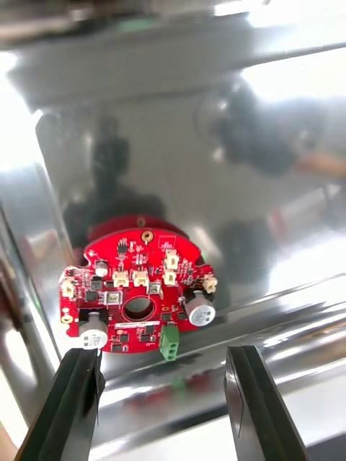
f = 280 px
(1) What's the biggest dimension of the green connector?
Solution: The physical length of the green connector comes to roughly 2.2 cm.
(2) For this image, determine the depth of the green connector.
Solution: The camera is separated from the green connector by 17.5 cm.
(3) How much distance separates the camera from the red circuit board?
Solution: In camera coordinates, the red circuit board has a depth of 15.6 cm.
